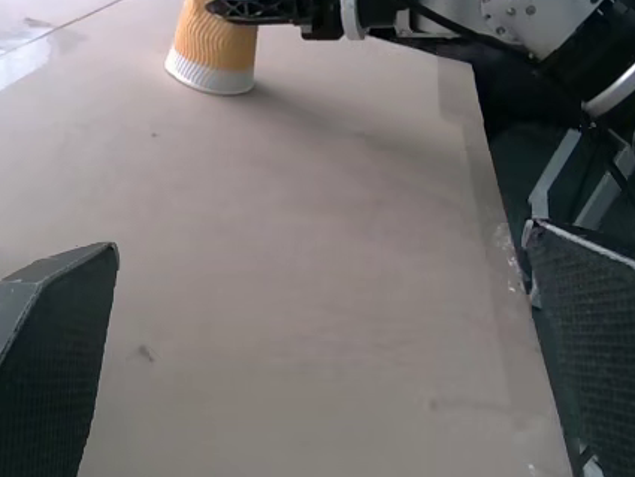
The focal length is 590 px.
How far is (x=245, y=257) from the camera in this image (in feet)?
0.99

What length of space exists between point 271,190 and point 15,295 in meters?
0.30

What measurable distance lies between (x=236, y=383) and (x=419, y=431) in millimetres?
75

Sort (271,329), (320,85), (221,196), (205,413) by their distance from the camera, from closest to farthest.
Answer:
(205,413) < (271,329) < (221,196) < (320,85)

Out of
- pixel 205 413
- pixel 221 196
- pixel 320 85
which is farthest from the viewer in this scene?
pixel 320 85

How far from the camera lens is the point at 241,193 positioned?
0.35 metres

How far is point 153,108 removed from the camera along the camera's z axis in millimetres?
415

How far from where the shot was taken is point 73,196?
305 millimetres

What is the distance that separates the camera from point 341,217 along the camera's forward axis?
0.36 metres

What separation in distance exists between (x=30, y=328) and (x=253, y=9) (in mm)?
399

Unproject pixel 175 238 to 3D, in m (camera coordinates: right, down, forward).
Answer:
(-0.073, 0.000, 0.299)

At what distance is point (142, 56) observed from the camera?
487mm

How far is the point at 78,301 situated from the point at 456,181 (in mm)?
392

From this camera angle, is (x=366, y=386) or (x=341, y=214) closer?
(x=366, y=386)

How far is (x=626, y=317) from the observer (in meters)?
0.08

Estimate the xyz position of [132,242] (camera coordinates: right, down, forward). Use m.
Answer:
(-0.092, 0.002, 0.287)

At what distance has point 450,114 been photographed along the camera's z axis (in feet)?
1.85

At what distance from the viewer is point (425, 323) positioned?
0.30 metres

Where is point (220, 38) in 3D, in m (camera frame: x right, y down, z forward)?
(-0.074, -0.153, 0.440)

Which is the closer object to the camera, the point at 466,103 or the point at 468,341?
the point at 468,341

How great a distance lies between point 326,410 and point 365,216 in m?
0.16

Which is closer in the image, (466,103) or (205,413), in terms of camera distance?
(205,413)

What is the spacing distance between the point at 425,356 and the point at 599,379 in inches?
7.78
